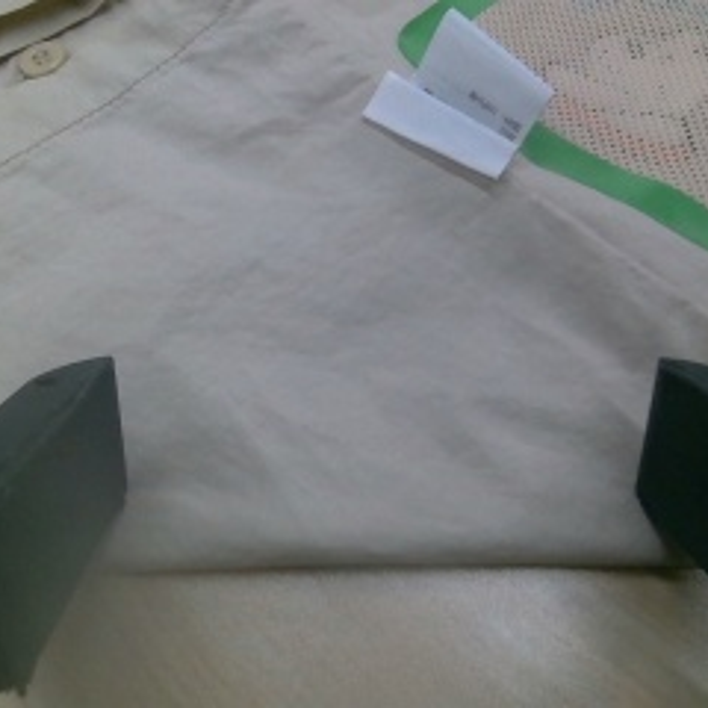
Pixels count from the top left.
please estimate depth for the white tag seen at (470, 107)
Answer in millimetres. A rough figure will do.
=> 123 millimeters
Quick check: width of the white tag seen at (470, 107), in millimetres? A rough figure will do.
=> 25 millimeters
